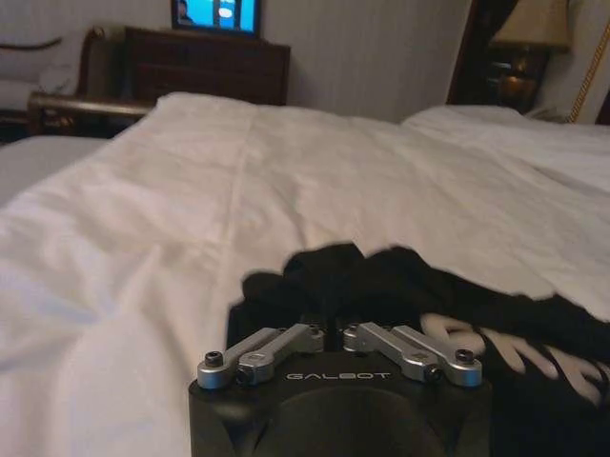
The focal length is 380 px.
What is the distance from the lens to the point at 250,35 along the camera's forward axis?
2996 mm

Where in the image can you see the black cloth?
(400, 286)

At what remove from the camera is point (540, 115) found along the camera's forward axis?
6.559ft

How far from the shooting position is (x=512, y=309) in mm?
283

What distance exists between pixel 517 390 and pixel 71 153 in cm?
136.1

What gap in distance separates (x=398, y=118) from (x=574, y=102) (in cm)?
155.4

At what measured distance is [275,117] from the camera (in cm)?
119.3

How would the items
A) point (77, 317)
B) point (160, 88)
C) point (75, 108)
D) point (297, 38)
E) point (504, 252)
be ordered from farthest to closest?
point (297, 38) > point (160, 88) > point (75, 108) > point (504, 252) > point (77, 317)

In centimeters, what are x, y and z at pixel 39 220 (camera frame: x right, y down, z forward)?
(-29.2, -1.3, 40.9)

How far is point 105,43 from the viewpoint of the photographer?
238.4 centimetres

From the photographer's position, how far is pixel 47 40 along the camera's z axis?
2.840 metres

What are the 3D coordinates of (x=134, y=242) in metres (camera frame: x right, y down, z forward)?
(-0.178, 0.010, 0.389)

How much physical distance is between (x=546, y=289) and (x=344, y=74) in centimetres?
316.2

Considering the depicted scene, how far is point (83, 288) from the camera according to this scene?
0.315 m

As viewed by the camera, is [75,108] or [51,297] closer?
[51,297]

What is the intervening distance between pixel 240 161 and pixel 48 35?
3139 mm

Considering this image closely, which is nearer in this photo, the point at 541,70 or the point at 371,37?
the point at 541,70

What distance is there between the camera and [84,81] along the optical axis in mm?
2397
